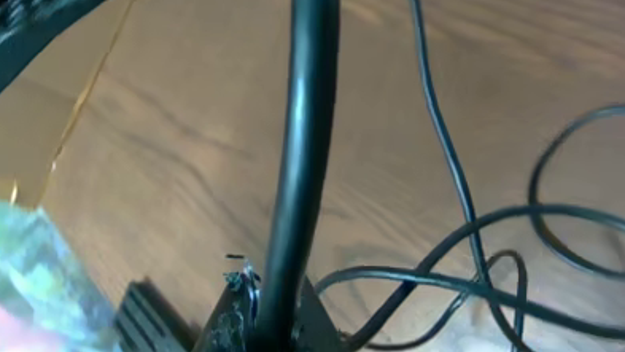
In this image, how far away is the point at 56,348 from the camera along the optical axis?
3.394 ft

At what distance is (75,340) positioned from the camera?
1.06 metres

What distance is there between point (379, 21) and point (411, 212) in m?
0.20

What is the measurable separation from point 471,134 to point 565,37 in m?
0.10

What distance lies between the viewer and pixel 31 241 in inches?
35.51

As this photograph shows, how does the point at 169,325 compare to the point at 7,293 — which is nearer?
the point at 169,325

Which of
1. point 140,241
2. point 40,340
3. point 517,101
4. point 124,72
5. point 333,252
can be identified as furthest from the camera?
point 40,340

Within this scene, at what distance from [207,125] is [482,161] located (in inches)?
13.61

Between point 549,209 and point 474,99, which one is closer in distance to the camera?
point 549,209

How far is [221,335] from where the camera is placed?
7.3 cm

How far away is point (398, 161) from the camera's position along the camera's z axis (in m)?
0.47

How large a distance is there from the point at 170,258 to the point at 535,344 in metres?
0.41

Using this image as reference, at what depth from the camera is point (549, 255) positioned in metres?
0.39

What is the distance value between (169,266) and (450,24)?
1.361ft

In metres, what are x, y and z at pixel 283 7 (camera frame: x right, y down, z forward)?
(-0.035, -0.203, 0.608)

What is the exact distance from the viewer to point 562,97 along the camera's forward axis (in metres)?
0.40

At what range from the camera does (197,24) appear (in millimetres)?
708

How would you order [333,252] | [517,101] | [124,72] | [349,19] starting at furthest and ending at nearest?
[124,72] → [349,19] → [333,252] → [517,101]

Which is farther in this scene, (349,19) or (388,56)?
(349,19)

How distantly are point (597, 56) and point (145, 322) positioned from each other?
0.52 metres

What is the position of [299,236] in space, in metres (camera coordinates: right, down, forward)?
(-0.002, 0.008, 0.072)

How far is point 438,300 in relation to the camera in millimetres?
423

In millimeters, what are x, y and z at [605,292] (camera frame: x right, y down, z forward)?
(188, 74, 361)
